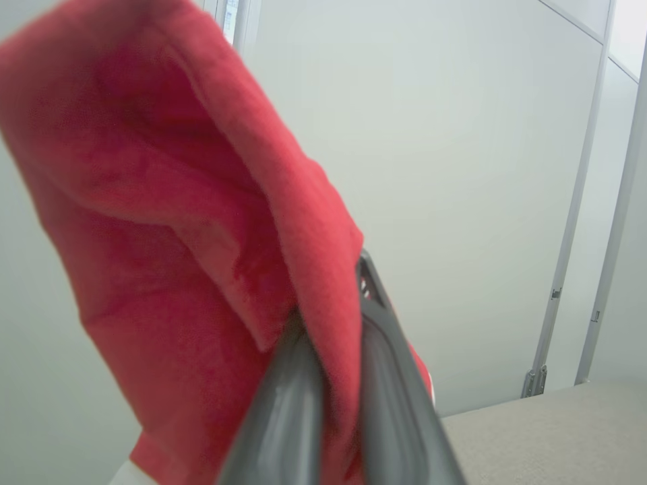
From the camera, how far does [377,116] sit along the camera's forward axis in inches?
24.94

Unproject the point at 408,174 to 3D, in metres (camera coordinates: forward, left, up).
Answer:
(0.693, -0.182, 0.147)

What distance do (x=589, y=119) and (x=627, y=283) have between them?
19.69 inches

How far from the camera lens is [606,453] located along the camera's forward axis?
424 millimetres

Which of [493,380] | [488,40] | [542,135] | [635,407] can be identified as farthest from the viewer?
[493,380]

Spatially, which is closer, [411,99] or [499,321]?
[411,99]

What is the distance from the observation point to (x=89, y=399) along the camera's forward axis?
517mm

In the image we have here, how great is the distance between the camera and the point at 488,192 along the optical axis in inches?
31.62

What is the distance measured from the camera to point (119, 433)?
54.5 centimetres

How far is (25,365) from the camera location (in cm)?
47.3

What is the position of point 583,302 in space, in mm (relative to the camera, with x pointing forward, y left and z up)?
(982, -834, -192)

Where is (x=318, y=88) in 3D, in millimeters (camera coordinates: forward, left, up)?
(576, 9, 271)

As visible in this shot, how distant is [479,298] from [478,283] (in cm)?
4.9

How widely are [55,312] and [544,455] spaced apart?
2.325 feet

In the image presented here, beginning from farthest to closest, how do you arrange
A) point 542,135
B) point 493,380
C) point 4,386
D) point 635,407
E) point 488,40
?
1. point 493,380
2. point 542,135
3. point 488,40
4. point 635,407
5. point 4,386

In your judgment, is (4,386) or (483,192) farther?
(483,192)

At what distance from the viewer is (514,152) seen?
810 mm

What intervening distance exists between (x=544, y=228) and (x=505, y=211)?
0.203 m

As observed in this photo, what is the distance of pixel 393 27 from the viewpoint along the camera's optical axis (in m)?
0.607

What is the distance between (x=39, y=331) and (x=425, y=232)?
704 mm

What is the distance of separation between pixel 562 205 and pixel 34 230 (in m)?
1.233

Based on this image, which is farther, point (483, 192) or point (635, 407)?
point (483, 192)

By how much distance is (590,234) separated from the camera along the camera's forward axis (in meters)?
0.971
